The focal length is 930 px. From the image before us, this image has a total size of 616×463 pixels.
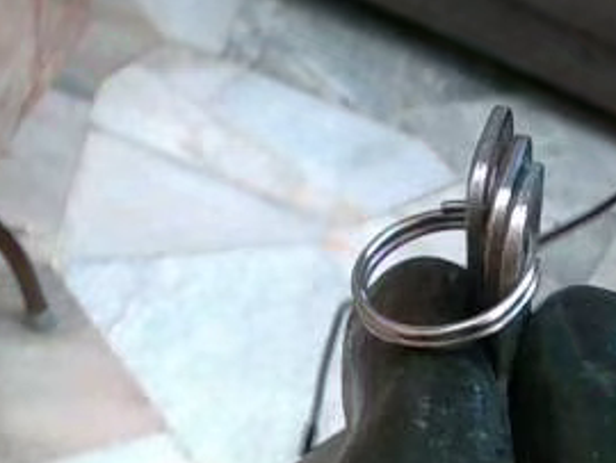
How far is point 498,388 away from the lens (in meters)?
0.082

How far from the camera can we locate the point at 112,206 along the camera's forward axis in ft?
3.792

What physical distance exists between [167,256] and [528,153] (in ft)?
3.448

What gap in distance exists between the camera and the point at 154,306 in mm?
1076

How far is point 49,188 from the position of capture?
45.16 inches

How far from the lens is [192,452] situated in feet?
3.177

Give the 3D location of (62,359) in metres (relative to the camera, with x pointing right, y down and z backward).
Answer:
(-0.254, 0.135, -1.000)

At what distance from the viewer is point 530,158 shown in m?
0.095

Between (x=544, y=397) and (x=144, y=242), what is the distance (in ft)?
3.538

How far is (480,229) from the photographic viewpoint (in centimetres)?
8.9

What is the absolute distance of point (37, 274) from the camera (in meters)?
1.061

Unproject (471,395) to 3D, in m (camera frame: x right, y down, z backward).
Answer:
(0.014, 0.014, -0.076)

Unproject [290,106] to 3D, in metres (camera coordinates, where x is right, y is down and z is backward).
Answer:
(-0.022, -0.183, -1.382)

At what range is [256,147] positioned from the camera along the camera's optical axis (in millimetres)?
1301

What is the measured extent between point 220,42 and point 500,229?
1377mm
